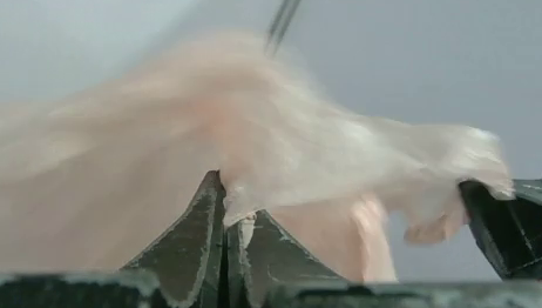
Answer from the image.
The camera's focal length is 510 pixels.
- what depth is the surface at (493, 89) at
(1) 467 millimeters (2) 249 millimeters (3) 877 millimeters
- (3) 877 millimeters
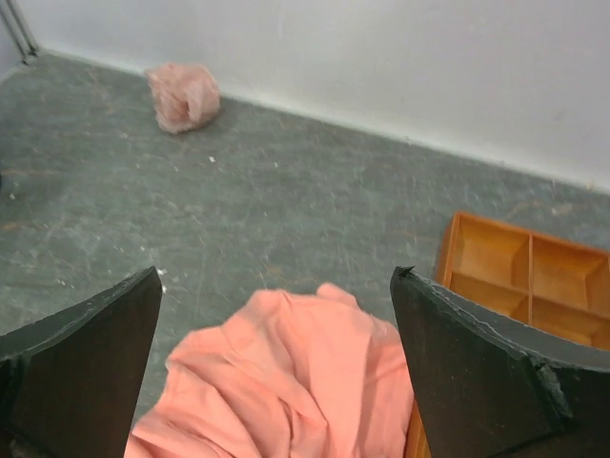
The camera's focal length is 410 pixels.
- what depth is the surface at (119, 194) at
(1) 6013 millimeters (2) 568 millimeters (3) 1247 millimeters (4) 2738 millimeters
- (2) 568 millimeters
